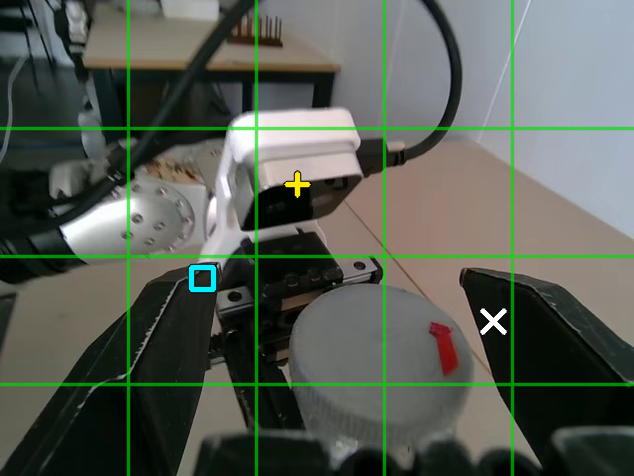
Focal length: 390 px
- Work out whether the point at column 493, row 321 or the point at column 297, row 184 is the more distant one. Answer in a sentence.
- The farther one is the point at column 297, row 184.
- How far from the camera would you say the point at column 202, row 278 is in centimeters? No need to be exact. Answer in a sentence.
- The point at column 202, row 278 sits about 9 centimeters away.
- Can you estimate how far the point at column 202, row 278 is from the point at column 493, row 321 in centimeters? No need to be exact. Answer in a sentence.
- I get 7 centimeters.
